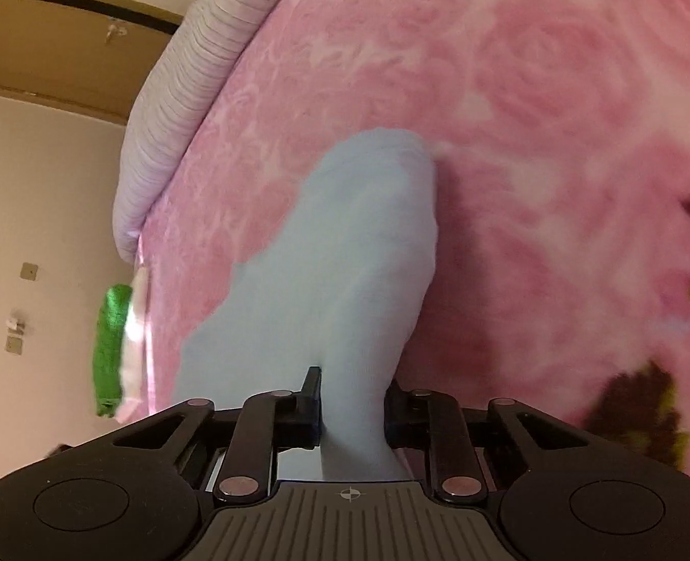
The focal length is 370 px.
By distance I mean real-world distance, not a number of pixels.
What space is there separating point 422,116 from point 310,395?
0.20 metres

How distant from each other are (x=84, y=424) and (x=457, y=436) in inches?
73.99

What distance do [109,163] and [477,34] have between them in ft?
8.22

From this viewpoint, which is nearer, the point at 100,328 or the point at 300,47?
the point at 300,47

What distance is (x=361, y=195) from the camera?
173 mm

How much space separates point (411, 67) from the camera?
0.805 ft

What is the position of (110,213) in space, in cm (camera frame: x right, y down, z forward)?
(-141.3, -40.6, 190.8)

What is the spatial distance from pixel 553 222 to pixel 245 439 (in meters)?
0.15

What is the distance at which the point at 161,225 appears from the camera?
847 millimetres

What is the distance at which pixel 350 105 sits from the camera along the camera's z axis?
30.2 centimetres

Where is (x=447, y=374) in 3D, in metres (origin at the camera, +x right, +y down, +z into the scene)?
(0.050, 0.046, 0.174)

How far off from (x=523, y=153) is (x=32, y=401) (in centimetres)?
195.0

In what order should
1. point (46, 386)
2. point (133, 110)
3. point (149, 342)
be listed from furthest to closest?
point (46, 386) > point (133, 110) > point (149, 342)

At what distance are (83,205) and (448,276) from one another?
2.31 meters

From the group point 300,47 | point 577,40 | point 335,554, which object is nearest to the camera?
point 335,554

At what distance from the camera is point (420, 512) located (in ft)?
0.17

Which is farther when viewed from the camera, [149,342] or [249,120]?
[149,342]

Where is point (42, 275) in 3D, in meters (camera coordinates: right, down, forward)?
(-1.575, -0.026, 1.475)

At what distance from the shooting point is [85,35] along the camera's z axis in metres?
1.36

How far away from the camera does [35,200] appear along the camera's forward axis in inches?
61.72

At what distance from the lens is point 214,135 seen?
634 millimetres

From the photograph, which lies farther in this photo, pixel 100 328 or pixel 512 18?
pixel 100 328

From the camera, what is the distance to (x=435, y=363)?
0.18 meters
